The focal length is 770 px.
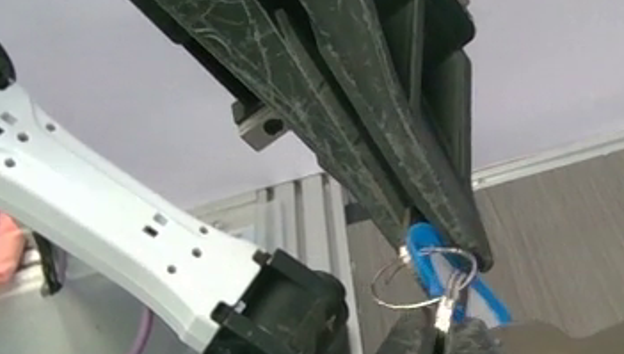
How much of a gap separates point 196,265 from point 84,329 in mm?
313

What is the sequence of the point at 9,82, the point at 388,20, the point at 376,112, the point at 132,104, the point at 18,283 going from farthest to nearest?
the point at 18,283, the point at 132,104, the point at 9,82, the point at 388,20, the point at 376,112

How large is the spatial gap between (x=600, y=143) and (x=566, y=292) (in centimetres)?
21.5

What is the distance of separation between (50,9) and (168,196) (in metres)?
0.214

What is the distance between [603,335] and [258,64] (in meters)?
0.436

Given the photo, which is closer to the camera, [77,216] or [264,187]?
[77,216]

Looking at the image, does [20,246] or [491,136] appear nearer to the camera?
[491,136]

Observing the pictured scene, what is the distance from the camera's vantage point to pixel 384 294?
2.171ft

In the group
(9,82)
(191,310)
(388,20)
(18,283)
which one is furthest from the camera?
(18,283)

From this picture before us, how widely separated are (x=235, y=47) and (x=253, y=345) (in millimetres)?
310

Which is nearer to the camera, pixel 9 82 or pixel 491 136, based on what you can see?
pixel 9 82

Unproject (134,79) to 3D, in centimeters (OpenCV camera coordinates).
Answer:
(-15.8, -8.8, 76.0)

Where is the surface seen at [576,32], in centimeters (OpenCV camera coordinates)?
(26.0, -14.2, 73.5)

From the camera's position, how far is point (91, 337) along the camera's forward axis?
73.5 centimetres

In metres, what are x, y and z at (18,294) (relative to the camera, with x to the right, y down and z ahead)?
(-0.286, 0.119, 0.823)

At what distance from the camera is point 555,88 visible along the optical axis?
76.9cm

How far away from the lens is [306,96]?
0.177m

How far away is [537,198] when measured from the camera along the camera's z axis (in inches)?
27.23

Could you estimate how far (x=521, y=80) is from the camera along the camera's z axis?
0.763 metres

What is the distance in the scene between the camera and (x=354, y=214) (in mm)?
778

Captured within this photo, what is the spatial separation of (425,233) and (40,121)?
0.381 meters

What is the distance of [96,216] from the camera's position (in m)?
0.480

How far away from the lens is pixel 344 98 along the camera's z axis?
0.583ft
